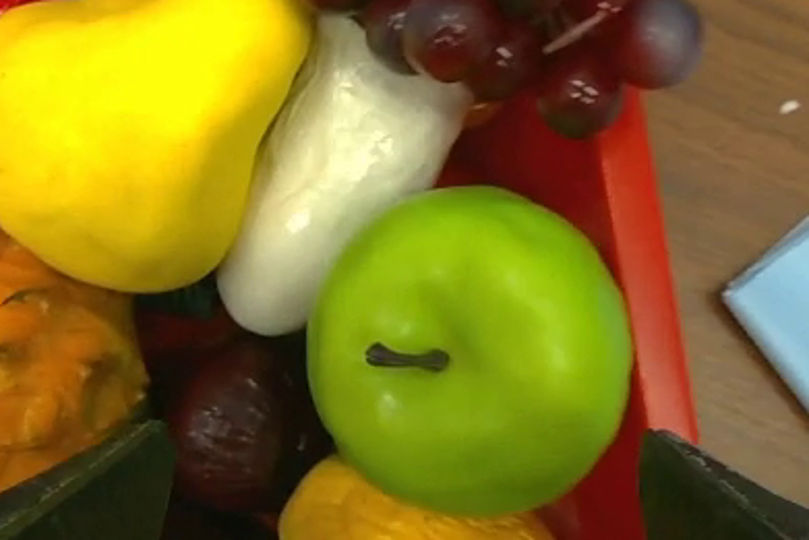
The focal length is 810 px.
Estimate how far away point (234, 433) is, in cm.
21.8
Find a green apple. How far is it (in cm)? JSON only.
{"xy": [470, 352], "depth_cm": 17.1}
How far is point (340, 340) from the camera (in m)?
0.175
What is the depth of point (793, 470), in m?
0.271
